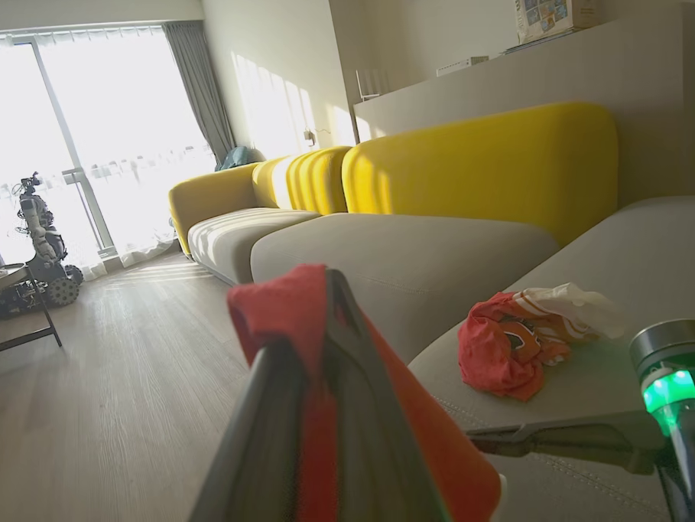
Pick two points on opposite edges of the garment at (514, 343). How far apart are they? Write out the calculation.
True size: about 19.8 cm
Edges: (463, 379), (588, 292)
Size in pixels = sqrt((588 - 463)^2 + (379 - 292)^2) = 152 px
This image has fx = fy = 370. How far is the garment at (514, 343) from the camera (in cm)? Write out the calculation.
Depth = focal length * true size / size in pixels = 370 * 19.8 / 152 = 48.2 cm
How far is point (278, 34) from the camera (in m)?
2.773
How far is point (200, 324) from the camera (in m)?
1.869
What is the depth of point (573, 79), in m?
1.229
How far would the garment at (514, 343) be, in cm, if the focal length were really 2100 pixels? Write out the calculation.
Depth = focal length * true size / size in pixels = 2100 * 19.8 / 152 = 273.6 cm
